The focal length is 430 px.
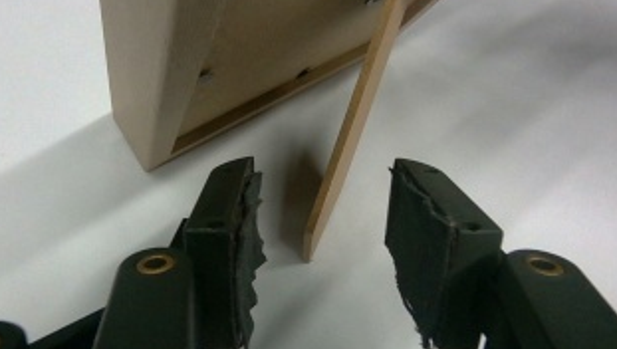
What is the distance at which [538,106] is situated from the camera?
200 millimetres

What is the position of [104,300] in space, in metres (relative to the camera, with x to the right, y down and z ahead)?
(-0.063, 0.039, 0.129)

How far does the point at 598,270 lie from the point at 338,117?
0.364ft

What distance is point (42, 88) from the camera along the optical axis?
16.5cm

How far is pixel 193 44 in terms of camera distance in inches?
2.89

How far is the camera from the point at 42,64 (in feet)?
0.561

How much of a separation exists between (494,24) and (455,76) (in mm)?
49

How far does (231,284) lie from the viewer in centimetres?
7.1

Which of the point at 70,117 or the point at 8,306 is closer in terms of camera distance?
the point at 8,306

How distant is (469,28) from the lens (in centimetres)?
22.1

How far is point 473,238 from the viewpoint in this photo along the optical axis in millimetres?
71

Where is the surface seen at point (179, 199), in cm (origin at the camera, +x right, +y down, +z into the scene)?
(-4.6, 0.9, 15.0)

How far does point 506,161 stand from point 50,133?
7.06 inches

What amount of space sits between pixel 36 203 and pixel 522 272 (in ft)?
0.479

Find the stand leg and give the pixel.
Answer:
[360,112]

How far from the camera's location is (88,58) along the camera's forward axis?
0.176 metres

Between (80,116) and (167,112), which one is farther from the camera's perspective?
(80,116)

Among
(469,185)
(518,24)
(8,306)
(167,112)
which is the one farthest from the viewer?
(518,24)
